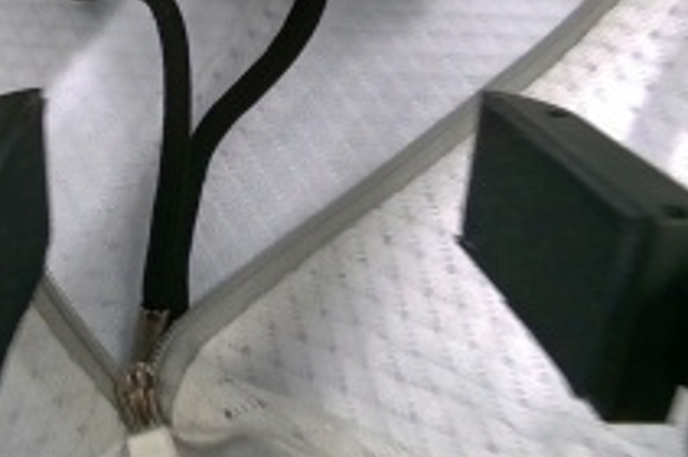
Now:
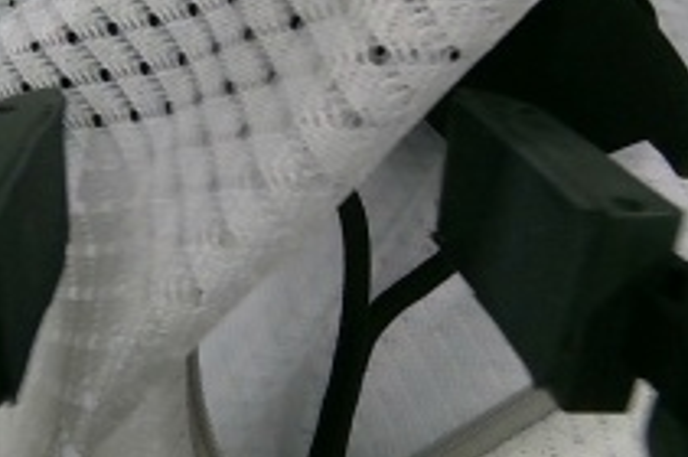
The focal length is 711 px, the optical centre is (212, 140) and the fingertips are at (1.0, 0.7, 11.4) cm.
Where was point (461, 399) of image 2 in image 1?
[302, 200]
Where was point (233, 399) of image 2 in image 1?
[69, 230]
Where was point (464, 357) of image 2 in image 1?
[304, 162]
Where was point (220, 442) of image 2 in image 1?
[58, 272]
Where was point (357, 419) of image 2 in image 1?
[198, 233]
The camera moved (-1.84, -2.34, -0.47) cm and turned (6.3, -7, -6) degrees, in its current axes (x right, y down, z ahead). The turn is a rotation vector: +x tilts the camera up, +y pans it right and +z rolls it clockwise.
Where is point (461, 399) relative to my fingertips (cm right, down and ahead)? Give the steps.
Same point in image 1: (302, 200)
Lens distortion: small
With the camera's turn undone = (302, 200) rotated by (-6.3, 7, 6) degrees = (383, 296)
Shift in y = 296 − 399 = -103 px
Pixels from centre = 296 − 140 = 156 px
Depth = (focal length × move down − pixels from centre × move ahead) / shift = (711 × (-2.34) − 156 × (-0.47)) / (-103) = (-1663.74 − (-73.32)) / (-103) = -1590.42 / (-103) = 15.4 cm
Right of the camera = (x − centre x) × depth / focal length = (461 − 212) × 15.4 / 711 = 5.4 cm
Down from the camera = (y − centre y) × depth / focal length = (399 − 140) × 15.4 / 711 = 5.6 cm
Offset = (right, down, depth) − fingertips = (5.4, 5.6, 15.4) − (1.0, 0.7, 11.4) = (4.4, 4.9, 4.0) cm
If I closed now, would that point be between the fingertips? no
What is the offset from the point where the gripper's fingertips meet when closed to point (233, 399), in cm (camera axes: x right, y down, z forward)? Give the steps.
Same point in image 1: (69, 230)
Lens distortion: small
With the camera's turn undone = (69, 230) rotated by (-6.3, 7, 6) degrees = (143, 297)
Shift in y = 297 − 399 = -102 px
Pixels from centre = 297 − 140 = 157 px
Depth = (focal length × move down − pixels from centre × move ahead) / shift = (711 × (-2.34) − 157 × (-0.47)) / (-102) = (-1663.74 − (-73.79)) / (-102) = -1589.95 / (-102) = 15.6 cm
Right of the camera = (x − centre x) × depth / focal length = (233 − 212) × 15.6 / 711 = 0.5 cm
Down from the camera = (y − centre y) × depth / focal length = (399 − 140) × 15.6 / 711 = 5.7 cm
Offset = (right, down, depth) − fingertips = (0.5, 5.7, 15.6) − (1.0, 0.7, 11.4) = (-0.5, 5.0, 4.2) cm
If I closed now, would that point be between the fingertips? no
